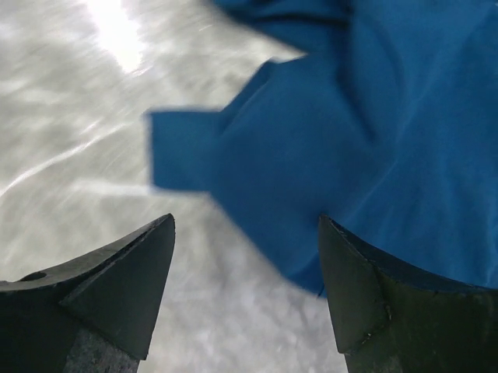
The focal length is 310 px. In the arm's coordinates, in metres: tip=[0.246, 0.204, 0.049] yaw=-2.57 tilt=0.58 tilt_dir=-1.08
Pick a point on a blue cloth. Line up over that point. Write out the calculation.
Blue cloth: pixel (370, 131)
Going straight down, the gripper lands at: (243, 198)
Gap right in the picture ≈ 0.073 m
Gap up in the picture ≈ 0.039 m
Picture right, in the arm's axes = (cos(yaw), sin(yaw)) = (cos(-2.57), sin(-2.57)) = (-0.841, -0.541)
Picture up, in the arm's axes = (-sin(yaw), cos(yaw)) = (0.541, -0.841)
Move = gap right × picture right + gap up × picture up = 0.073 × (-0.841, -0.541) + 0.039 × (0.541, -0.841) = (-0.040, -0.072) m
New position = tip + move = (0.246, 0.204) + (-0.040, -0.072) = (0.206, 0.132) m
Distance to move = √((-0.040)² + (-0.072)²) = 0.082 m
Lined up before moving (within 0.02 m)? 0.082 ≥ 0.02, so no
